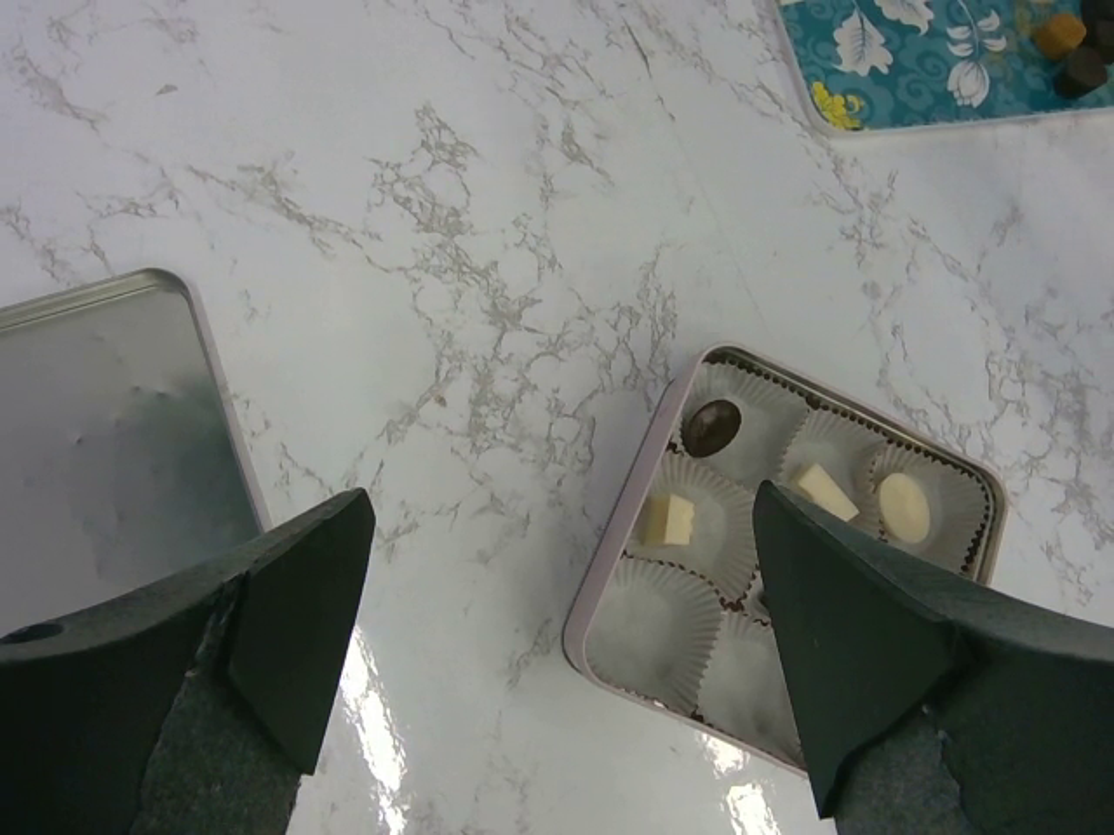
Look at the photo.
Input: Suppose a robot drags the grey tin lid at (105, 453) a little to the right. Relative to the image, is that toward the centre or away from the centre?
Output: toward the centre
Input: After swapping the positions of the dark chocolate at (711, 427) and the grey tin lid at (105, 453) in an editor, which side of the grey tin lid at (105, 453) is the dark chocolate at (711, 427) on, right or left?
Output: left
